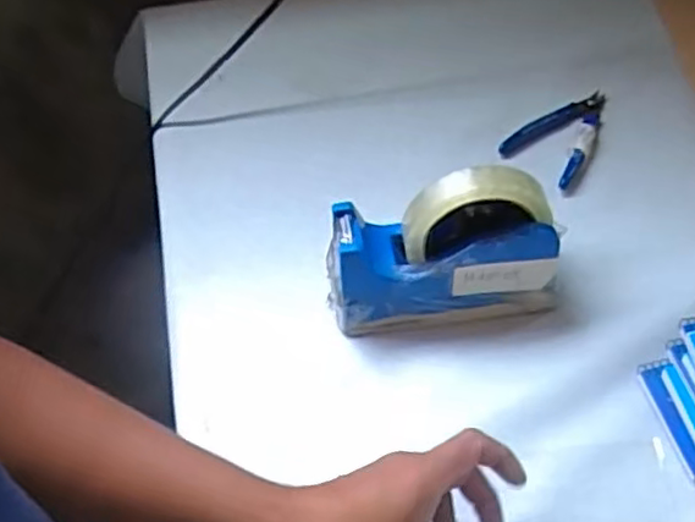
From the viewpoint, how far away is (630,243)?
22.01 inches

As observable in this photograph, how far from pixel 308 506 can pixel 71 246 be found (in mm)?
875

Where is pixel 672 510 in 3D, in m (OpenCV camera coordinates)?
(0.206, 0.158, 0.439)

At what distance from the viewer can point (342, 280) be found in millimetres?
514

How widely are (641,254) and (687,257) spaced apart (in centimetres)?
3.5

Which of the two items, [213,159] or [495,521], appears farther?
[213,159]

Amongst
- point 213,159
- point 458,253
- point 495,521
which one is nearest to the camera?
point 495,521

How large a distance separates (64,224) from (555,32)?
0.732 meters

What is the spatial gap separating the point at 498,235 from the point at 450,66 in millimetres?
276

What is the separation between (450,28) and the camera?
75.3cm

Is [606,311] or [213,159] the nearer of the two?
[606,311]

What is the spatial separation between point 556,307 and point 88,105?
2.114ft

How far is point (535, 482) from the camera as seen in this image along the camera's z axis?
1.533ft

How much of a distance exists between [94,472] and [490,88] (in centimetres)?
48.9

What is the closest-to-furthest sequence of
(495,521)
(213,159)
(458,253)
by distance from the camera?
(495,521) < (458,253) < (213,159)

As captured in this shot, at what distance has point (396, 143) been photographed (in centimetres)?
66.5

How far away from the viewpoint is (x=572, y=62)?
70.1 centimetres

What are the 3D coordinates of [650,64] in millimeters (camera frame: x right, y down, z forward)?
(280, -178, 675)

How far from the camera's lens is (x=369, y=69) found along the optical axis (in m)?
0.729

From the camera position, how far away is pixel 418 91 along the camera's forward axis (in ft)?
2.285

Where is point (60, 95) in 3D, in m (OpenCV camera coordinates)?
(-0.327, -0.187, 0.938)

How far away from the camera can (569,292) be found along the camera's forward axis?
1.785 feet

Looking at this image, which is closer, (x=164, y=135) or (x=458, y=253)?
(x=458, y=253)
